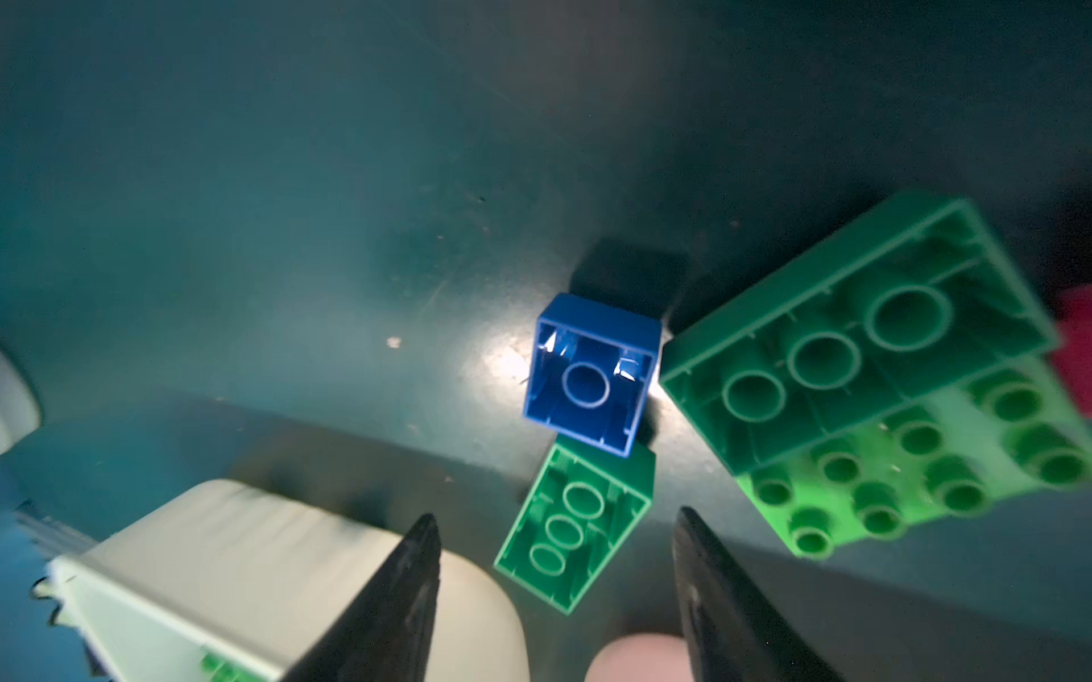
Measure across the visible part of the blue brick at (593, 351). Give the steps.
Real size: about 3.4 cm
Edges: (569, 436), (607, 306)
Size in the image = sqrt((607 - 569)^2 + (436 - 306)^2) = 135 px
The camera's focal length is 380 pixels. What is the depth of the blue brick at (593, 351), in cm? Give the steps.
Depth = focal length * real size / size in the image = 380 * 3.4 / 135 = 9.6 cm
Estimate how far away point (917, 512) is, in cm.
8.9
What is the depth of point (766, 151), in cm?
8.8
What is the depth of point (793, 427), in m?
0.090
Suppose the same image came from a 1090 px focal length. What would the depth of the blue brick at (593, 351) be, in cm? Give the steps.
Depth = focal length * real size / size in the image = 1090 * 3.4 / 135 = 27.5 cm
